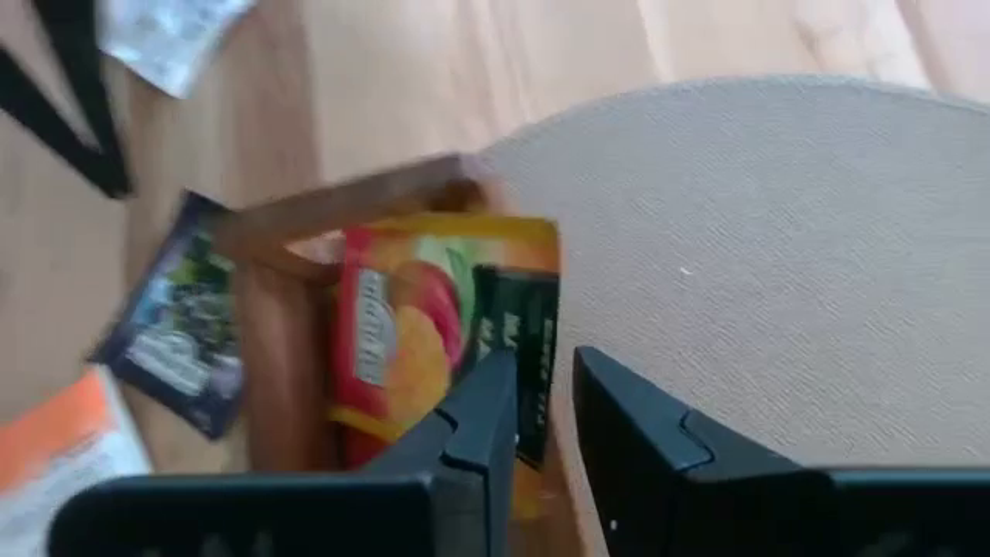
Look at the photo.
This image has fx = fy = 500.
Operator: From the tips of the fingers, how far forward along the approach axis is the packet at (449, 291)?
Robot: Roughly 12 mm.
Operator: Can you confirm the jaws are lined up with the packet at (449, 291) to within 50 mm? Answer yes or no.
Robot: Yes
